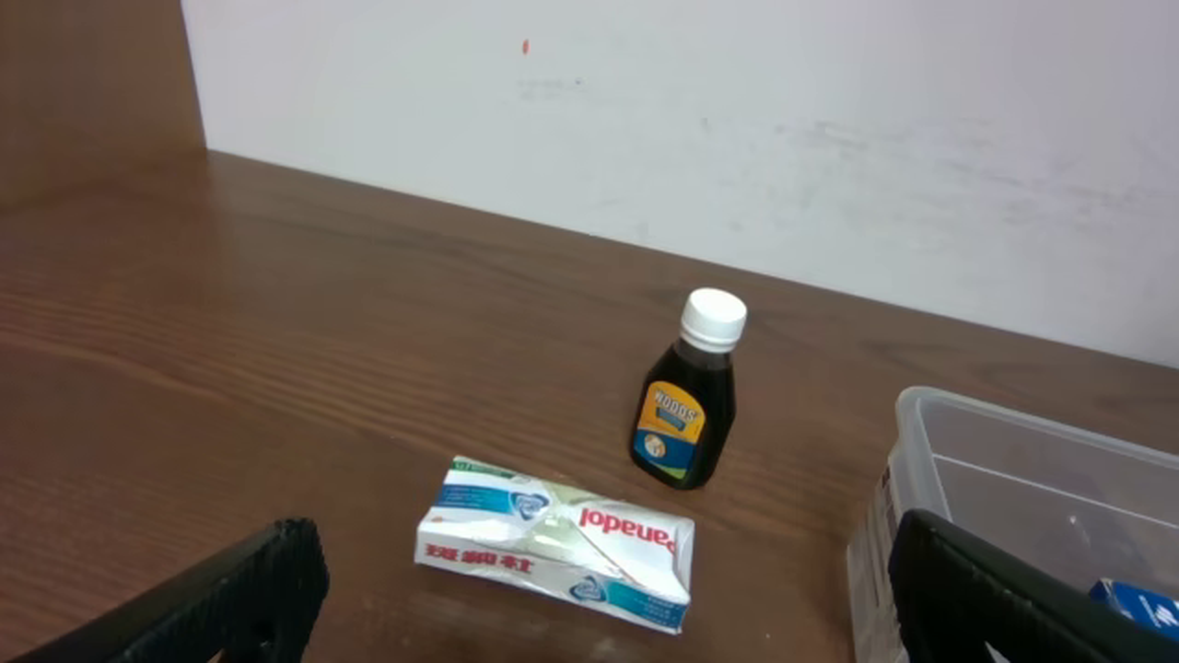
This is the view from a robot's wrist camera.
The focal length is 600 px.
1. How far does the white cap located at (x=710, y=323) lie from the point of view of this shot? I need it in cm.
29.0 centimetres
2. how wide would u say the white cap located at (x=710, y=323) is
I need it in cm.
3.0 centimetres
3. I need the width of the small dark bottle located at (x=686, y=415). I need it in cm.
4.6 centimetres
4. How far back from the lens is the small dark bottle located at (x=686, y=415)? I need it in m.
0.315 metres
